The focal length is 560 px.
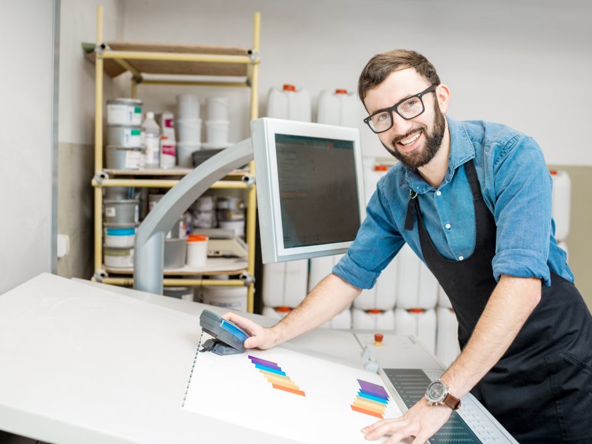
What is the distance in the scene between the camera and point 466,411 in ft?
3.79

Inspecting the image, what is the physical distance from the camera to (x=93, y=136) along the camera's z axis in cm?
266

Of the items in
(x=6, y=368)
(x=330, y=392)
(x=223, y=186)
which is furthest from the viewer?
(x=223, y=186)

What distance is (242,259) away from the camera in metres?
2.55

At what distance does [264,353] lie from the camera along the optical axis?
1.17 meters

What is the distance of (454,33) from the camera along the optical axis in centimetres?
319

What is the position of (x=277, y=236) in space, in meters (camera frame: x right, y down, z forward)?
(-0.04, 0.03, 1.18)

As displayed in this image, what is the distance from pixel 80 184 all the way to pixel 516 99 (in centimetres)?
244

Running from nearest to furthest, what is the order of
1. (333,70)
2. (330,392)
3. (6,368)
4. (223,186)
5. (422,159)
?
1. (6,368)
2. (330,392)
3. (422,159)
4. (223,186)
5. (333,70)

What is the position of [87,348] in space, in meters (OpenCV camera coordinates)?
(-0.34, 0.21, 0.91)

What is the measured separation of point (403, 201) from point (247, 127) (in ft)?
6.18

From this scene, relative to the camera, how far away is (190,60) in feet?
7.93

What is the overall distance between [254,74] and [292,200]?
134cm

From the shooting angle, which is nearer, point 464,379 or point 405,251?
point 464,379

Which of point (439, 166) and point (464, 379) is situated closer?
point (464, 379)

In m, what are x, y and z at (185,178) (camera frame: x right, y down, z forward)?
(-0.28, -0.11, 1.39)

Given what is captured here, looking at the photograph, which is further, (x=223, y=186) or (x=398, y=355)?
(x=223, y=186)

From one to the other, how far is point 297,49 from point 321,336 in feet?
6.74

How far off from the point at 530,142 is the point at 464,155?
14cm

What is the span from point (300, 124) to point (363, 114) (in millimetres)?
1881

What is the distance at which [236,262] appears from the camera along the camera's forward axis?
2512 millimetres

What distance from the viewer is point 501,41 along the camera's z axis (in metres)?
3.22

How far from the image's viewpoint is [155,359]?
0.94m
